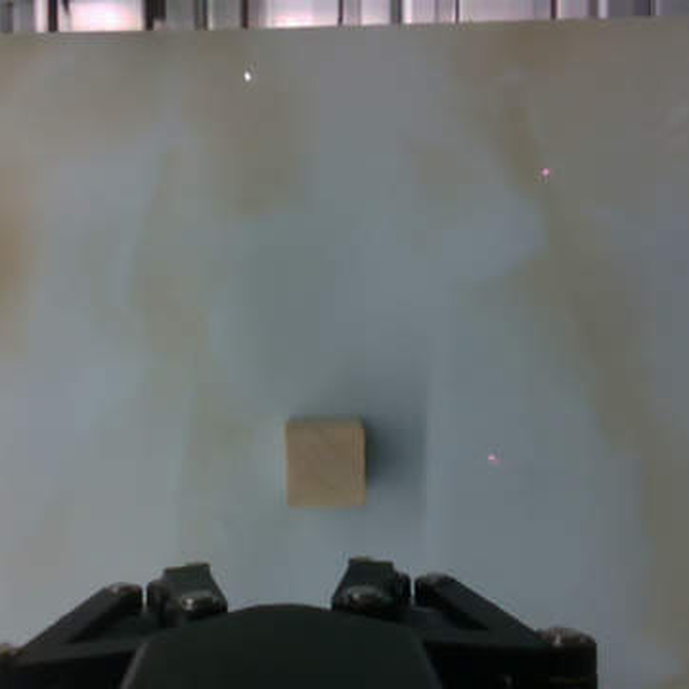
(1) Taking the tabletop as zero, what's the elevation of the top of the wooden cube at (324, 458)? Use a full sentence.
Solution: The top of the wooden cube at (324, 458) is 0.030 metres above the tabletop.
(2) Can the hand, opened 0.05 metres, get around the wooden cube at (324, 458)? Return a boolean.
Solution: True
